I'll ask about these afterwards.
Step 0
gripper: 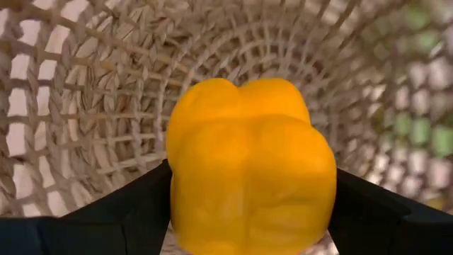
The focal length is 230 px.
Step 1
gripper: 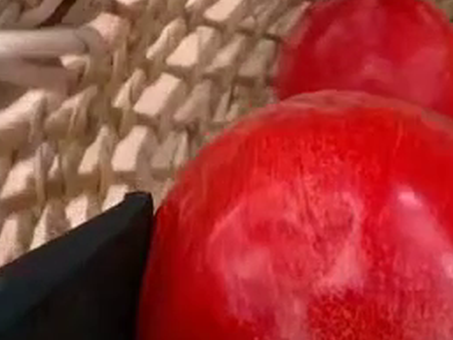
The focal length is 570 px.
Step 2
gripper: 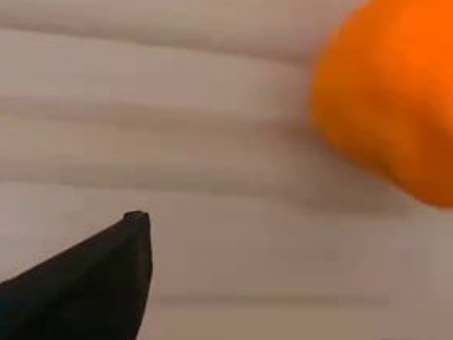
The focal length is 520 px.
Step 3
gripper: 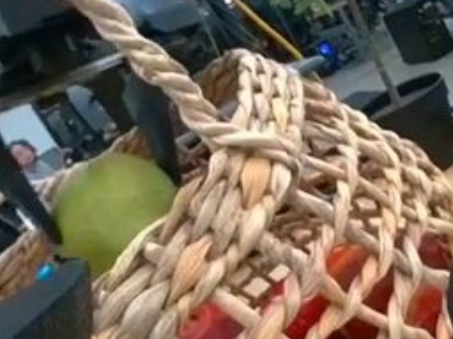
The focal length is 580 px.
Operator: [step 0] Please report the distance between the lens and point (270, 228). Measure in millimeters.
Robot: 78
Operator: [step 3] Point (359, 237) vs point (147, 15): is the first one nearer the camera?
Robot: yes
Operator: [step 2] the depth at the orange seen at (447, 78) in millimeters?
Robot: 128
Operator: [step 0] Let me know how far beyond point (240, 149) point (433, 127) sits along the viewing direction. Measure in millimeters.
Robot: 116
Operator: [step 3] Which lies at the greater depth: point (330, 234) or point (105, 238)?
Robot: point (105, 238)
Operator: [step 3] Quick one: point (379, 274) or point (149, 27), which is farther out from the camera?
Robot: point (149, 27)
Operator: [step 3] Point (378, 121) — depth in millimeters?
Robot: 674
